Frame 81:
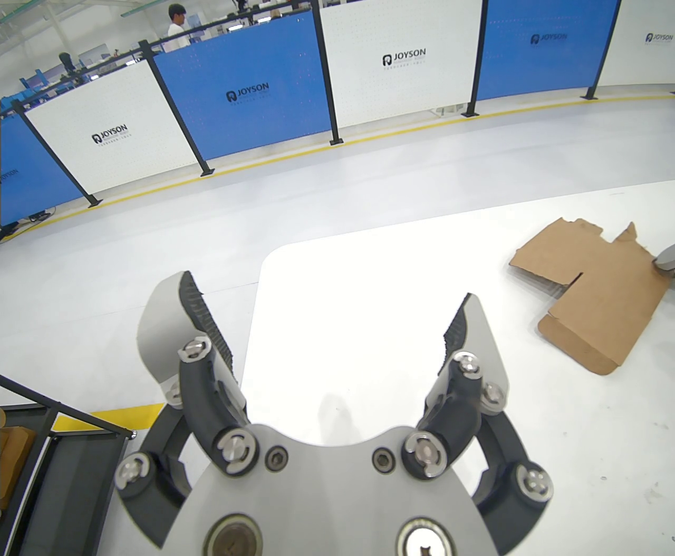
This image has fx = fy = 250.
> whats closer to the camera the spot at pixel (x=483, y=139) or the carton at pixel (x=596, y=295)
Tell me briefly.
the carton at pixel (x=596, y=295)
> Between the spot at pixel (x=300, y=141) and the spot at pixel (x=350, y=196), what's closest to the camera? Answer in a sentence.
It's the spot at pixel (x=350, y=196).
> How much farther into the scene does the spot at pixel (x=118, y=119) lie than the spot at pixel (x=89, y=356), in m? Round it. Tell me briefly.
Something like 0.9 m.
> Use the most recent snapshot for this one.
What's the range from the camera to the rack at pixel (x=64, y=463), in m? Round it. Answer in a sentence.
I'd say 0.8 m.
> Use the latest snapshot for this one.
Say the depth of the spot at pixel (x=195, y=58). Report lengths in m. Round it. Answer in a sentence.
Its depth is about 1.9 m.
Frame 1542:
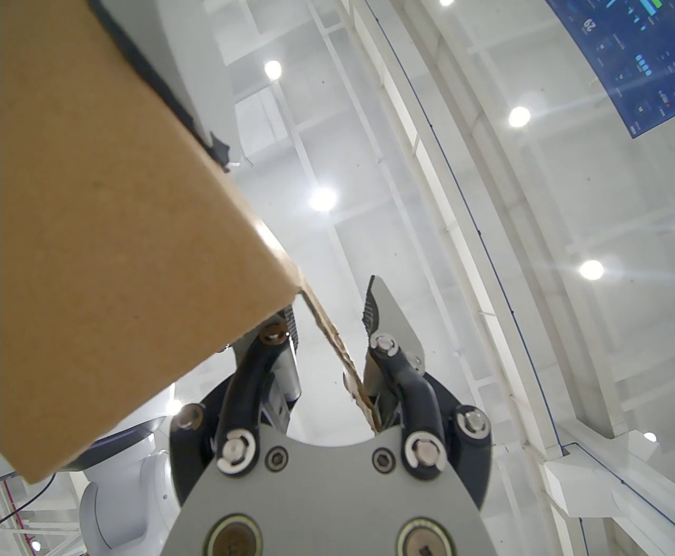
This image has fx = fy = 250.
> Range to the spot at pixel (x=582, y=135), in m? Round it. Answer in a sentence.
It's roughly 3.6 m from the lens.
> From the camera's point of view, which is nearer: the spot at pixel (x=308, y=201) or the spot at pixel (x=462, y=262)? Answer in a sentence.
The spot at pixel (x=462, y=262) is the nearer one.
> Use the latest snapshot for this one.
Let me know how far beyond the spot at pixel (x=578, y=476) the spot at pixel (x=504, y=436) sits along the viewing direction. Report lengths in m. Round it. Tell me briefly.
Looks like 1.2 m.
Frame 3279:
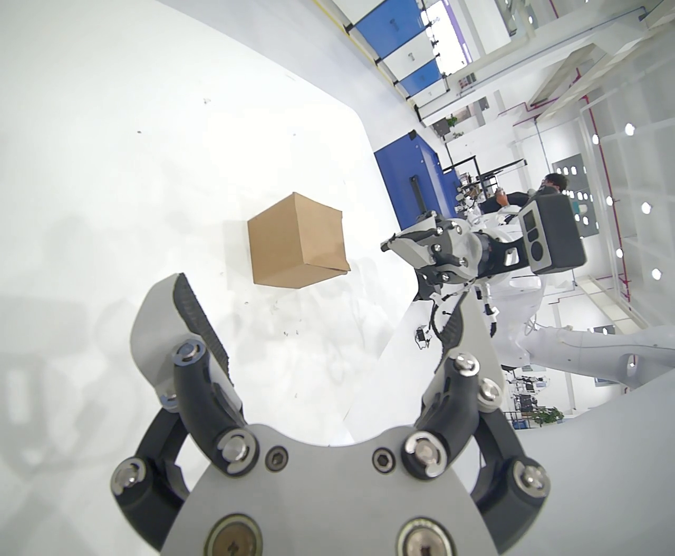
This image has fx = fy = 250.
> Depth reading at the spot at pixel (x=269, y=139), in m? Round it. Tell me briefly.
Estimated at 0.4 m.
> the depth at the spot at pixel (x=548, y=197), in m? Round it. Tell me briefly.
Roughly 0.2 m from the viewpoint.
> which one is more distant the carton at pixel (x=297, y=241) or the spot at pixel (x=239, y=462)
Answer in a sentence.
The more distant is the carton at pixel (x=297, y=241).
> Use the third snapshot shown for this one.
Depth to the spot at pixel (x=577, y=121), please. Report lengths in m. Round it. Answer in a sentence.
It's roughly 5.2 m from the lens.
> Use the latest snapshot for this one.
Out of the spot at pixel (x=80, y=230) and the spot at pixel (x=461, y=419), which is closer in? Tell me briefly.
the spot at pixel (x=461, y=419)
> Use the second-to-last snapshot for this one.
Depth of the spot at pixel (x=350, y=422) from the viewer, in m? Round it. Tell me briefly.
About 4.9 m.
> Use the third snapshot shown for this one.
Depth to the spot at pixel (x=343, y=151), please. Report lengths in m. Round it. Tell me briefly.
Roughly 0.6 m.
